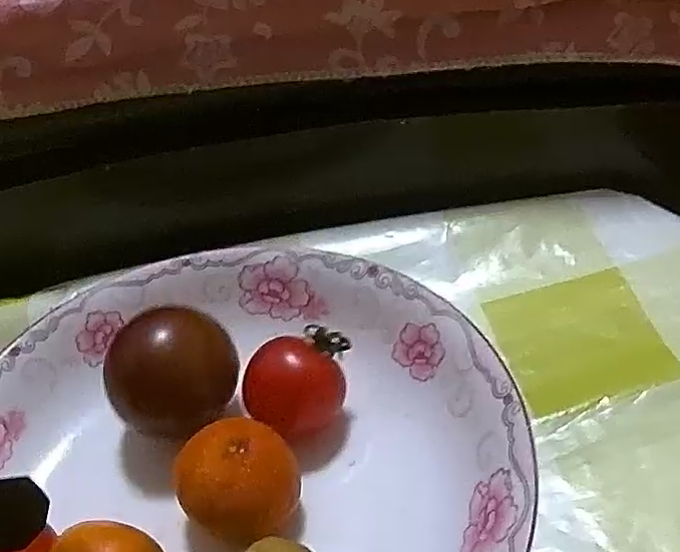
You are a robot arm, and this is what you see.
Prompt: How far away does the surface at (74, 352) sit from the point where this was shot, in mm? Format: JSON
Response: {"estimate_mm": 247}

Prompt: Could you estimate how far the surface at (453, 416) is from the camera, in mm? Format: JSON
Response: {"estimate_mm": 208}

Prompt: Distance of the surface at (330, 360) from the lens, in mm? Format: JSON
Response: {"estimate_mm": 218}

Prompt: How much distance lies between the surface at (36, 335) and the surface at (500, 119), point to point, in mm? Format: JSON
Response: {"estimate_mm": 191}

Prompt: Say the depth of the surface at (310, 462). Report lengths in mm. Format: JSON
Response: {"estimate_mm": 219}

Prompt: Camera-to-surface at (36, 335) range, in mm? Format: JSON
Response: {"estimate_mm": 242}

